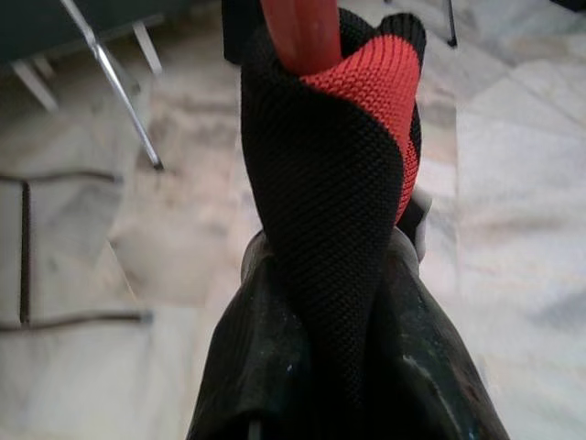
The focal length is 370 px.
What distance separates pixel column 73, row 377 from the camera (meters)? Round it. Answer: around 0.78 m
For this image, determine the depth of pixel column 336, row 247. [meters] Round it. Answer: around 0.05 m
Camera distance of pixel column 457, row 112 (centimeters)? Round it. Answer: around 108 cm
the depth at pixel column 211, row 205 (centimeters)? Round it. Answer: around 97 cm
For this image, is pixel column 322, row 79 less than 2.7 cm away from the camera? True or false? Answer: false
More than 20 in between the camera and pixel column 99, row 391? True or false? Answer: true
